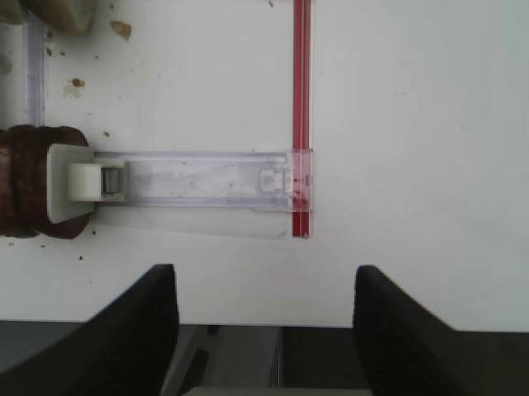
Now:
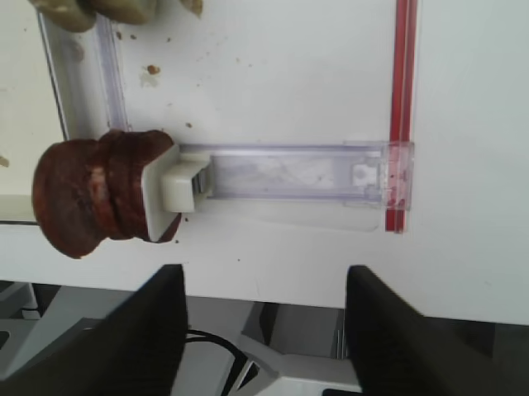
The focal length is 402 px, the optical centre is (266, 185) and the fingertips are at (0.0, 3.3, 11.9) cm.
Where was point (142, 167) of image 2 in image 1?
[49, 147]
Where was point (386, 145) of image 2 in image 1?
[289, 151]
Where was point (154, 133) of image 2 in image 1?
[67, 128]
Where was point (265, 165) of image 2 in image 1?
[179, 172]
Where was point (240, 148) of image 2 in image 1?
[154, 155]
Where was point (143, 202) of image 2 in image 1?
[46, 182]
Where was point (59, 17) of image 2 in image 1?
out of view
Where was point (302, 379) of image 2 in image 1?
out of view
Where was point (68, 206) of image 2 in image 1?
out of view
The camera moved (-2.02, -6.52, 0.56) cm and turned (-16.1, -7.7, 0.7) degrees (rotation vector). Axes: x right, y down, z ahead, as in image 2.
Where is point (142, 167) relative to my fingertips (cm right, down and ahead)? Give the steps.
Same point in image 1: (49, 147)
Lens distortion: small
Without the rotation = (49, 147) rotated by (16.1, 7.7, -0.7) degrees = (102, 35)
Parallax in y = 35 - 167 = -132 px
Pixels from centre = 35 - 185 = -150 px
Depth = (focal length * move down - pixels from centre * move ahead) / parallax = (402 * (-6.52) - (-150) * 0.56) / (-132) = (-2621.04 - (-84)) / (-132) = -2537.04 / (-132) = 19.2 cm
Right of the camera = (x - centre x) * depth / focal length = (142 - 266) * 19.2 / 402 = -5.9 cm
Down from the camera = (y - centre y) * depth / focal length = (167 - 185) * 19.2 / 402 = -0.9 cm
From the fingertips = (right, down, depth) - fingertips = (-5.9, -0.9, 19.2) - (0.0, 3.3, 11.9) = (-5.9, -4.2, 7.3) cm
Between the fingers? no
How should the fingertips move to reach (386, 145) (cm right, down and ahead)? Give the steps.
Same point in image 1: (289, 151)
Lens distortion: small
Without the rotation = (289, 151) rotated by (16.1, 7.7, -0.7) degrees = (347, 29)
Parallax in y = 29 - 145 = -116 px
Pixels from centre = 29 - 185 = -156 px
Depth = (focal length * move down - pixels from centre * move ahead) / parallax = (402 * (-6.52) - (-156) * 0.56) / (-116) = (-2621.04 - (-87.36)) / (-116) = -2533.68 / (-116) = 21.8 cm
Right of the camera = (x - centre x) * depth / focal length = (386 - 266) * 21.8 / 402 = 6.5 cm
Down from the camera = (y - centre y) * depth / focal length = (145 - 185) * 21.8 / 402 = -2.2 cm
From the fingertips = (right, down, depth) - fingertips = (6.5, -2.2, 21.8) - (0.0, 3.3, 11.9) = (6.5, -5.5, 9.9) cm
Between the fingers? no
